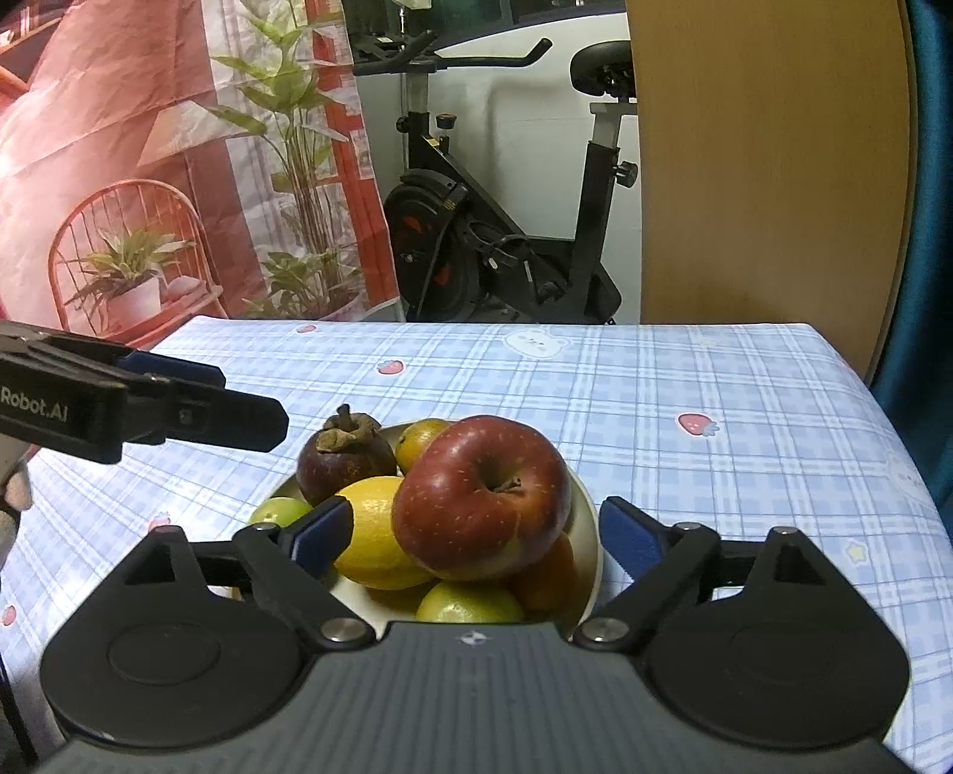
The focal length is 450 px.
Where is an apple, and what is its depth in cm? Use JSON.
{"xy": [481, 503], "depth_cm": 12.7}
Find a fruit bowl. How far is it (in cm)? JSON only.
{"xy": [379, 608], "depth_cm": 20.0}
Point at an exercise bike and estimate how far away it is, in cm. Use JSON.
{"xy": [438, 264], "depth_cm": 131.0}
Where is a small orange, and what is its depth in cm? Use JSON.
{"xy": [541, 587], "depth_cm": 15.5}
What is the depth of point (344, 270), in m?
1.20
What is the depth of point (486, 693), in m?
0.04
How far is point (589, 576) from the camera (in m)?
0.16
